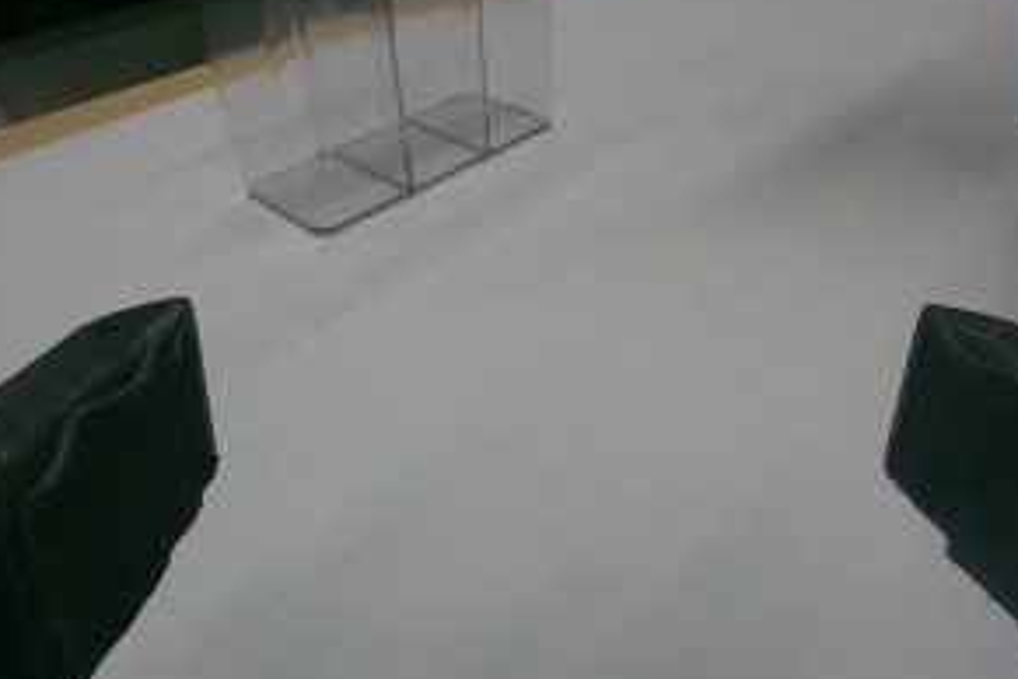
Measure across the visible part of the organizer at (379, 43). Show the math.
Actual size ≈ 13.6 cm
Edge pixels: (218, 89), (550, 89)
Apparent size = 550 − 218 = 332 px
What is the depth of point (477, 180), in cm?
31.0
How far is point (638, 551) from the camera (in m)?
0.169
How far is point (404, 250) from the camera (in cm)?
27.2
